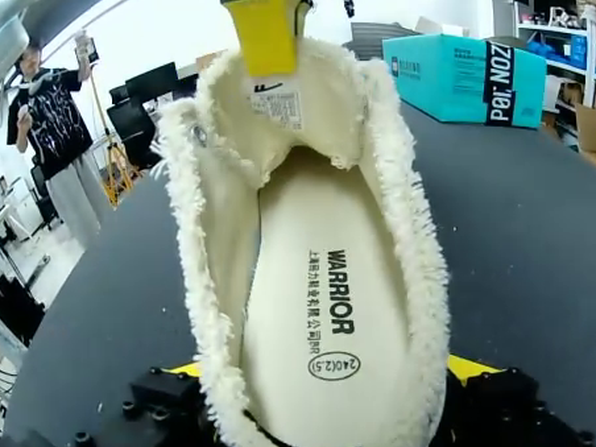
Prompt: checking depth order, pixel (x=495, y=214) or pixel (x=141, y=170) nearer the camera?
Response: pixel (x=495, y=214)

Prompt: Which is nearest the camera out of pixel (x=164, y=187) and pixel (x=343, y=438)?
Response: pixel (x=343, y=438)

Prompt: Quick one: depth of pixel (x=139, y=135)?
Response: 210.1cm

